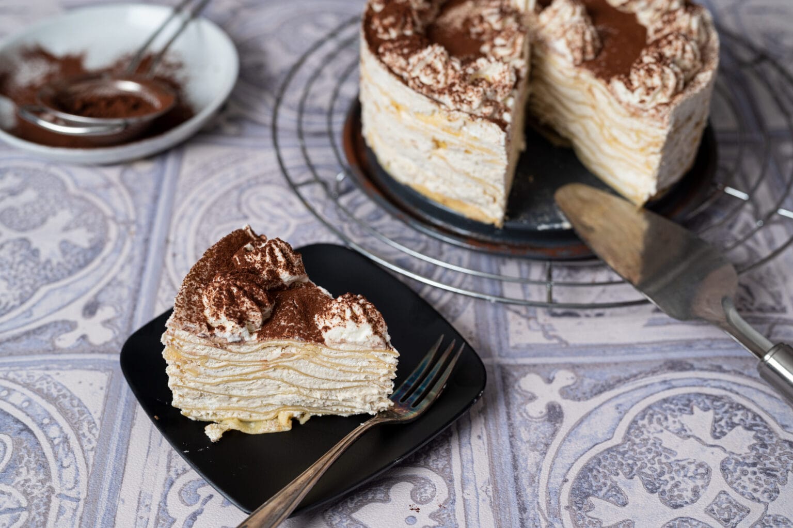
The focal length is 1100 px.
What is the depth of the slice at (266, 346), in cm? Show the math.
Opposite edges: (162, 354), (399, 355)
Actual size ≈ 11.3 cm
Apparent size = √((399 − 162)² + (355 − 354)²) = 237 px
Depth = focal length × actual size ÷ apparent size = 1100 × 11.3 ÷ 237 = 52.4 cm
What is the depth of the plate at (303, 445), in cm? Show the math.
Opposite edges: (179, 455), (419, 296)
Actual size ≈ 14.3 cm
Apparent size = √((419 − 179)² + (455 − 296)²) = 288 px
Depth = focal length × actual size ÷ apparent size = 1100 × 14.3 ÷ 288 = 54.6 cm
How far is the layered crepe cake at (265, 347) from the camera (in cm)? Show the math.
Opposite edges: (162, 353), (398, 353)
Actual size ≈ 11.3 cm
Apparent size = 398 − 162 = 236 px
Depth = focal length × actual size ÷ apparent size = 1100 × 11.3 ÷ 236 = 52.7 cm
